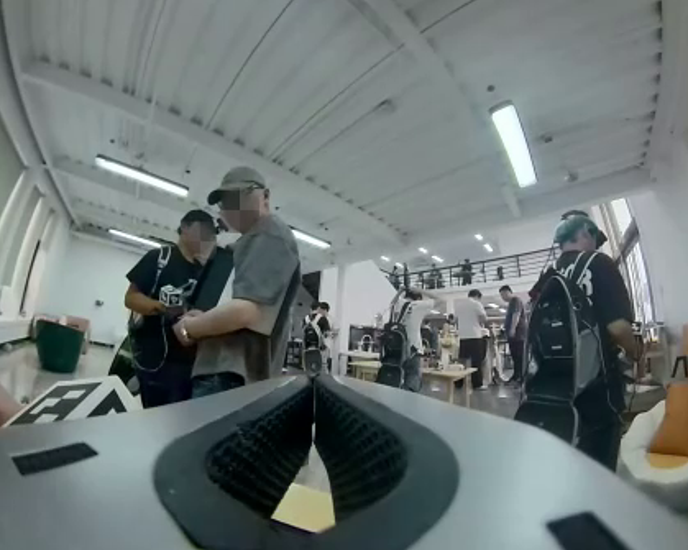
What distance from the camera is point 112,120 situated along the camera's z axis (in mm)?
1734

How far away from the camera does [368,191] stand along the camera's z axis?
3.266 metres

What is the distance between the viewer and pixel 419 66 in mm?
1507

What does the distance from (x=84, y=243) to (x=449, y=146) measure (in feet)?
20.401

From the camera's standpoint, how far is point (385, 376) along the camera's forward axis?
241.5 centimetres

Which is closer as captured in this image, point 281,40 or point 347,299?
point 281,40

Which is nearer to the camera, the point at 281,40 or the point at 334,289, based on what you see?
the point at 281,40

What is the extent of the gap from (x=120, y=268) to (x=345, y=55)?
516.0cm

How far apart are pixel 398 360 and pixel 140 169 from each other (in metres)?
3.525

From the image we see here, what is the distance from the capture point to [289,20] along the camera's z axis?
1156mm

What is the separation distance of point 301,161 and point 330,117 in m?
0.769

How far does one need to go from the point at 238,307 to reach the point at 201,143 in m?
2.315

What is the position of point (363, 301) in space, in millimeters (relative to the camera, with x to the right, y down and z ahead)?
(353, 469, 4438)

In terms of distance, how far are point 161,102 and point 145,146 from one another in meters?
0.876

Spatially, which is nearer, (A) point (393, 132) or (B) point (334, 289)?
(A) point (393, 132)

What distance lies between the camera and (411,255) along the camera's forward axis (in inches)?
172.55

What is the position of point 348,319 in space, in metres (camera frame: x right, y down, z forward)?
(0.090, 0.759, 4.248)

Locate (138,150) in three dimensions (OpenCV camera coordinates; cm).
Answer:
(-257.8, -155.3, 227.1)

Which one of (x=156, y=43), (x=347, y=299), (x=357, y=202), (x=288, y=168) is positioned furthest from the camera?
(x=347, y=299)

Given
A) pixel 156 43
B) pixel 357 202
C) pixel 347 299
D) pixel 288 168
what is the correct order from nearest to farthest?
pixel 156 43
pixel 288 168
pixel 357 202
pixel 347 299

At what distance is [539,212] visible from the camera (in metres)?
2.941

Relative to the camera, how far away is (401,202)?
3521 millimetres

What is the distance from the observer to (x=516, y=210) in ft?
10.168
